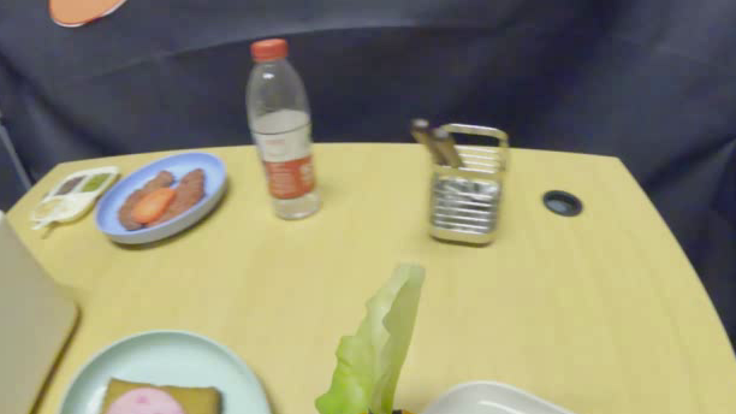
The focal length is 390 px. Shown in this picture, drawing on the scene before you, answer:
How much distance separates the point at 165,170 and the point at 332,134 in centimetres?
32.3

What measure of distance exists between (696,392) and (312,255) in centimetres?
42.1

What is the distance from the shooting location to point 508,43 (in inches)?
23.52

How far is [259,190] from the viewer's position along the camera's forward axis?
52.2cm

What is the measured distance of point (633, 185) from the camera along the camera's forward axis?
19.27 inches

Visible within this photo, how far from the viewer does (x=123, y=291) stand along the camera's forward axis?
14.09 inches

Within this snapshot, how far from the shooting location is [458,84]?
659 mm

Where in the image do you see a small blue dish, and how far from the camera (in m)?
(207, 197), 0.455 m

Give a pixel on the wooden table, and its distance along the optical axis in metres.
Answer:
[622,312], 0.304 metres

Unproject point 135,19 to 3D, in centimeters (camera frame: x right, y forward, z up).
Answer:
(-47.4, 58.4, 45.1)

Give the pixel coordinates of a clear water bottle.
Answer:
(282, 131)

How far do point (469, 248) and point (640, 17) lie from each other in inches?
24.57

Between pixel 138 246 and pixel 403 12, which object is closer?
pixel 138 246

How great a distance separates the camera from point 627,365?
252mm

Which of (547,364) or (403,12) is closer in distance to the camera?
(547,364)

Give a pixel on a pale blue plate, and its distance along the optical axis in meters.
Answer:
[93, 408], 0.222 meters

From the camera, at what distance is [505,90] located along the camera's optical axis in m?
0.653

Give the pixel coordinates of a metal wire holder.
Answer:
(468, 189)

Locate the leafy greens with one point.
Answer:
(378,354)

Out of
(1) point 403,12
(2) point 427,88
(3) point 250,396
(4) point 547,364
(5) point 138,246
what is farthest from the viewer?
(2) point 427,88

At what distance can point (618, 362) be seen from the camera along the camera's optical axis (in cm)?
25.6

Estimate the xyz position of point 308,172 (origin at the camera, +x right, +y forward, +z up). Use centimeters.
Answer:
(-6.6, 42.9, 4.5)

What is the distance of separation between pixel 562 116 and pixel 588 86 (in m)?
0.091
